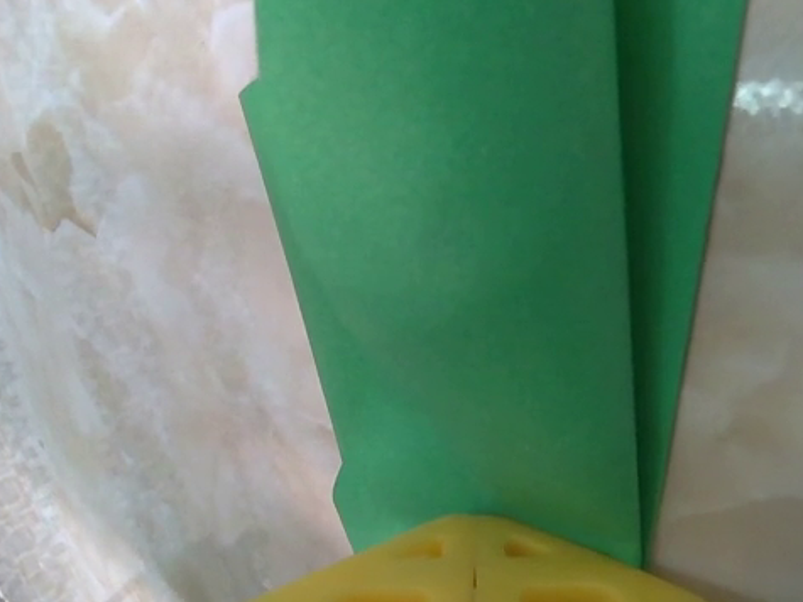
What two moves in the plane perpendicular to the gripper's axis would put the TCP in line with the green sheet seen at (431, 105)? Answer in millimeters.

6 to the left; 58 up

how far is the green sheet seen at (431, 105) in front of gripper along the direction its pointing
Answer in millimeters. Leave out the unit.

14

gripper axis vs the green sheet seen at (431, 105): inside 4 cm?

no

